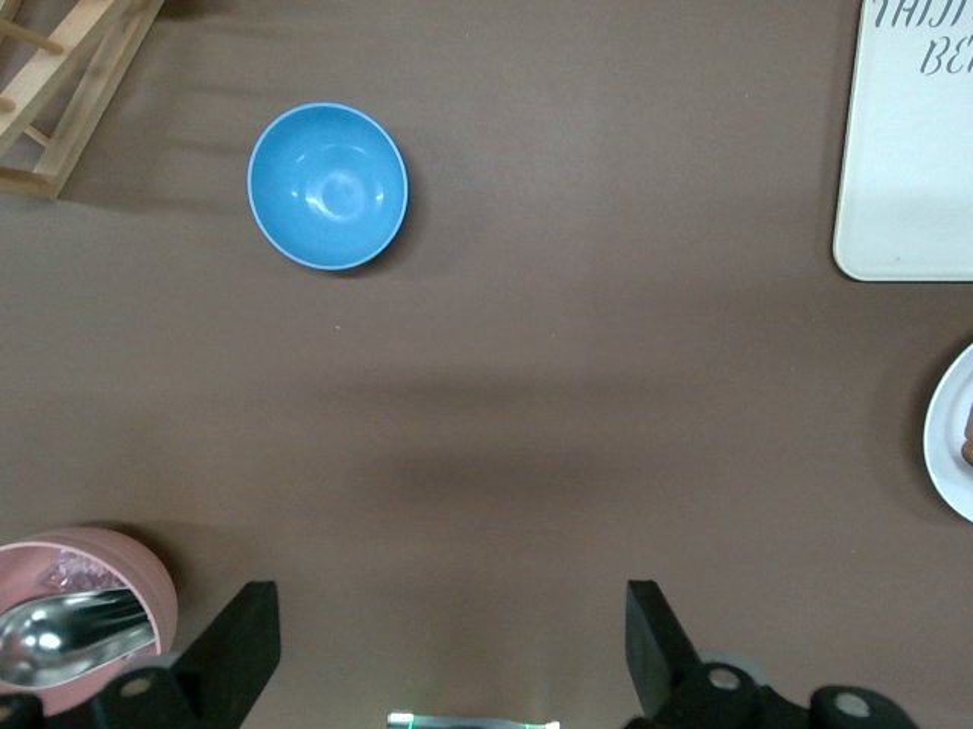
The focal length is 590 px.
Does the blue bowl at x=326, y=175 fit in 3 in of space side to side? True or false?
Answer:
False
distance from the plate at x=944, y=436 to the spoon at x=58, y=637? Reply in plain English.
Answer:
Straight line: 34.7 in.
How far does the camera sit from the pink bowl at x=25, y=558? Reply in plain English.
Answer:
22.3 in or so.
